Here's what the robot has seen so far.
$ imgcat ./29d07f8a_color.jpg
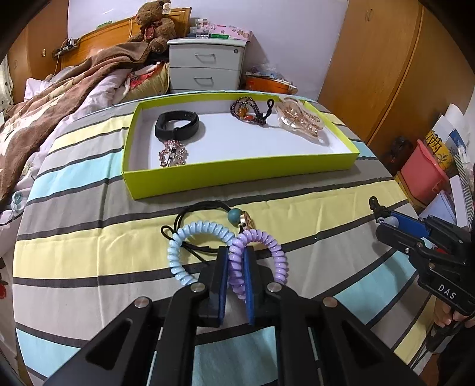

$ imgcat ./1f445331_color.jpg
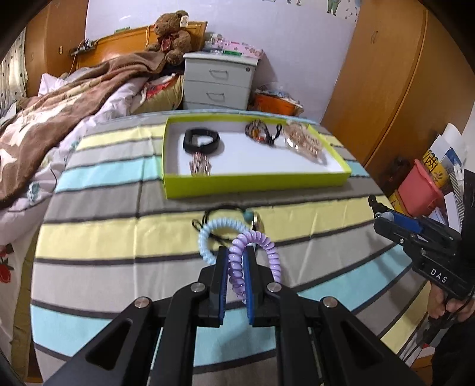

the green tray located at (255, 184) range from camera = 0.215 m
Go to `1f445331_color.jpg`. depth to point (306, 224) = 0.210 m
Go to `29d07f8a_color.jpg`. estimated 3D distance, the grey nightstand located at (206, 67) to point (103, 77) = 0.524 m
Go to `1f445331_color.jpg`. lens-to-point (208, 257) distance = 0.158 m
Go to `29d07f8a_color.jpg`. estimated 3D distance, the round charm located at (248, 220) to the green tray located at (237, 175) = 0.045 m
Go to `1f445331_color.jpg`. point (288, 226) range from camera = 0.203 m
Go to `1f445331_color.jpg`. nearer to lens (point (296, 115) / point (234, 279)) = point (234, 279)
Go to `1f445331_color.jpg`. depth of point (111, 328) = 0.046 m
